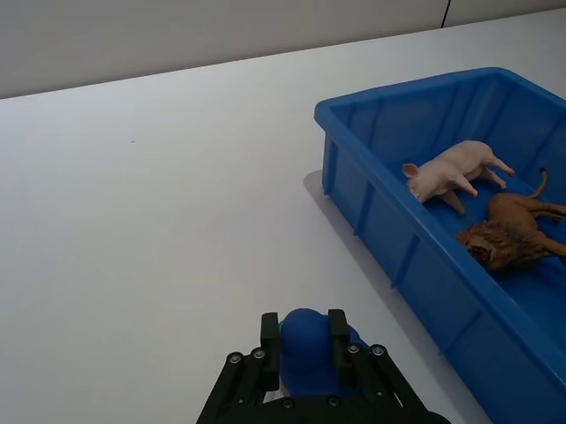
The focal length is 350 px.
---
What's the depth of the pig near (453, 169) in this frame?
About 9.8 inches
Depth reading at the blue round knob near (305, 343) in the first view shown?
About 6.2 inches
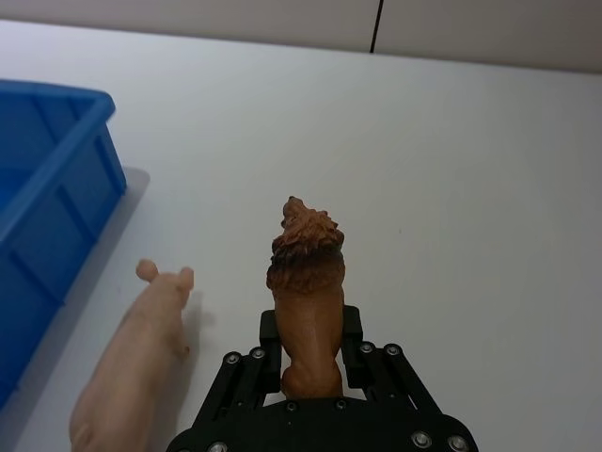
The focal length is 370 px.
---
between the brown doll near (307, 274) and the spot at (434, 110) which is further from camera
The spot at (434, 110)
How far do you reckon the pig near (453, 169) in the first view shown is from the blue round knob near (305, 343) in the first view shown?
About 6.6 inches
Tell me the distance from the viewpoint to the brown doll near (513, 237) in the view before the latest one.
About 8.0 inches
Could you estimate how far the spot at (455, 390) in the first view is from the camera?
About 7.0 inches
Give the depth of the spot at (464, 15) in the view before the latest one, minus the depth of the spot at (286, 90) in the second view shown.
6.7 inches
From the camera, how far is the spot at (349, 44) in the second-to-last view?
About 19.4 inches
